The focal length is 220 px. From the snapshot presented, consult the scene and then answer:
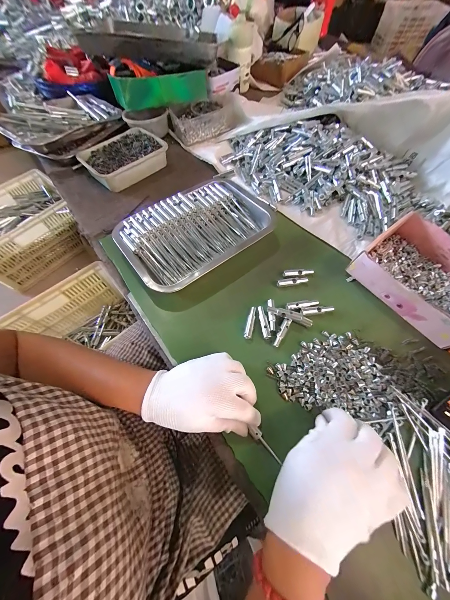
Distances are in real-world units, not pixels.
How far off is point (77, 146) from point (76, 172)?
69mm

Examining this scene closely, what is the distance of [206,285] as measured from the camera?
371 millimetres

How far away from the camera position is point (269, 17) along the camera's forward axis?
33.58 inches

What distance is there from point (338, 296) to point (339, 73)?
0.655m

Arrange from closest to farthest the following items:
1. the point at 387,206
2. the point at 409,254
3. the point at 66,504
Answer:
the point at 66,504 → the point at 409,254 → the point at 387,206

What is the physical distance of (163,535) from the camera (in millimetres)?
293

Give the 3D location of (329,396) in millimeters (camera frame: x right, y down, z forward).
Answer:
(137, 126, 284)

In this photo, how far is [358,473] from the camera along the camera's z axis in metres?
0.194

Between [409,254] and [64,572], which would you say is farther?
[409,254]

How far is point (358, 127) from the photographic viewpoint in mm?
476

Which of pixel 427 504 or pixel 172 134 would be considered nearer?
pixel 427 504

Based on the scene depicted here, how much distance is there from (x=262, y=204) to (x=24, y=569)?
520 mm

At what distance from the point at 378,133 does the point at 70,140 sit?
2.283 feet

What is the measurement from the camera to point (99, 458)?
19.7 centimetres

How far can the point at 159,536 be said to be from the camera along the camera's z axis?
0.944 feet

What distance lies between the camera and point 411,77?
0.611m

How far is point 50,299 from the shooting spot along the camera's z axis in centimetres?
73.8

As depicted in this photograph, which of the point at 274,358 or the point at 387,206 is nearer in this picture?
the point at 274,358

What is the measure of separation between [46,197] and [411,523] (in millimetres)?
1454

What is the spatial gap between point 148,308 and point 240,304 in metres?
0.147

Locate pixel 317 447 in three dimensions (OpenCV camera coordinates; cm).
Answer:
(9.3, 14.7, 21.7)

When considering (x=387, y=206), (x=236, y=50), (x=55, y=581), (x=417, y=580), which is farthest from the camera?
(x=236, y=50)

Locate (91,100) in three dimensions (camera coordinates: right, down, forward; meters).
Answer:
(-0.364, -0.544, 0.595)
